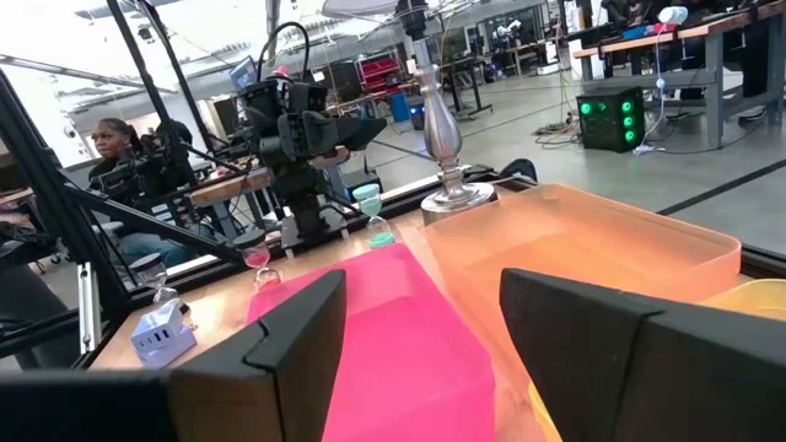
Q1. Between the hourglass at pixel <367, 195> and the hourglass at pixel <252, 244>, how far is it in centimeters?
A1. 26.4 cm

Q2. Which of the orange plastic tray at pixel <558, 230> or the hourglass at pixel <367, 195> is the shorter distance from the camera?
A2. the orange plastic tray

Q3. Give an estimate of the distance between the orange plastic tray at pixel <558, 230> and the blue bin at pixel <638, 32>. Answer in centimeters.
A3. 268.6 cm

